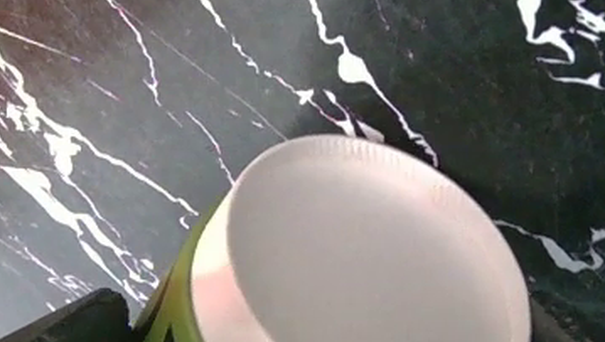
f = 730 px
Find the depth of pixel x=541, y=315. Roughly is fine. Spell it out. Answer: Twelve centimetres.
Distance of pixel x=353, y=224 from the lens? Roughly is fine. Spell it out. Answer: Twelve centimetres.
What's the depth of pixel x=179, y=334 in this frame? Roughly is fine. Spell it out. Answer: Twelve centimetres.
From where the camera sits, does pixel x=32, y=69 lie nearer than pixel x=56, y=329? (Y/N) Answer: N.
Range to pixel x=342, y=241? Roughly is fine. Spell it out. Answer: Twelve centimetres.
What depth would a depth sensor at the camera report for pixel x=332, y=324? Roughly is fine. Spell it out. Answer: Eleven centimetres.
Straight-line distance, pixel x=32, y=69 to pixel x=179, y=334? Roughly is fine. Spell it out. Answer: Eleven centimetres.
